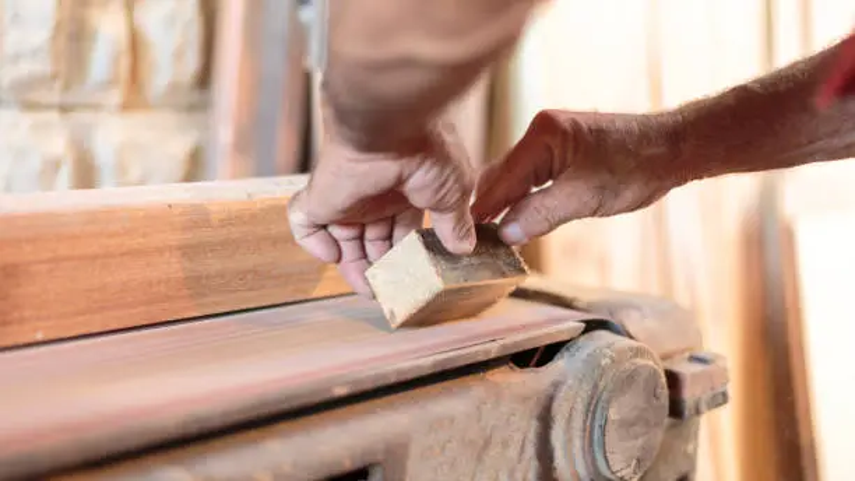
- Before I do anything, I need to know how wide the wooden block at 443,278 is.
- 2.7 inches
